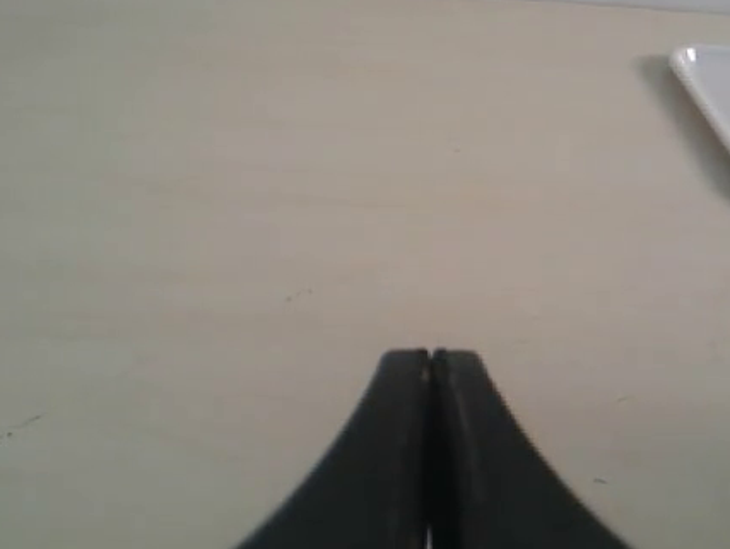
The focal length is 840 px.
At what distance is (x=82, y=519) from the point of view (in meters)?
0.302

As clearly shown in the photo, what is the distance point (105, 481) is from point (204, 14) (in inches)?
15.29

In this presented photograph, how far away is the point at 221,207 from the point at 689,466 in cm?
24.9

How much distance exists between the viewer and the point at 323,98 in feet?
1.710

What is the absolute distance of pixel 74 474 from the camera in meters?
0.314

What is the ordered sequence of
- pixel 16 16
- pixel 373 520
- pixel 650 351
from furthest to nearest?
pixel 16 16
pixel 650 351
pixel 373 520

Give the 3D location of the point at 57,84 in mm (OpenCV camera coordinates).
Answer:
(-185, -115, 517)

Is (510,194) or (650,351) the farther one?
(510,194)

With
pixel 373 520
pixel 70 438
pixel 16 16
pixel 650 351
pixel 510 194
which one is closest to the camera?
pixel 373 520

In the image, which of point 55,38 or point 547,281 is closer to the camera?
point 547,281

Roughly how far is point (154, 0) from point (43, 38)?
9.0cm

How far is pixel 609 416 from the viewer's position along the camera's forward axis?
0.339 metres

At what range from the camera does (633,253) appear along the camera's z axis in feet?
1.367

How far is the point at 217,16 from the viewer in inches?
23.75

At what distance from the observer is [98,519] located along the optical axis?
0.302 meters

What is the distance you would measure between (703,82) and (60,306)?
43.2cm

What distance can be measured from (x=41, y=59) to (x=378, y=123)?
0.220m

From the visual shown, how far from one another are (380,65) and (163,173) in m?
0.178

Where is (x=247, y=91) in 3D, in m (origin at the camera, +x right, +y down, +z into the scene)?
(-0.073, -0.114, 0.522)

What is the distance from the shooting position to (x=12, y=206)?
1.399ft

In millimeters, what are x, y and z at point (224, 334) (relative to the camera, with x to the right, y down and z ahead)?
(-59, 25, 366)

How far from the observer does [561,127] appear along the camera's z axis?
0.508 m

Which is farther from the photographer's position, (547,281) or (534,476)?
(547,281)
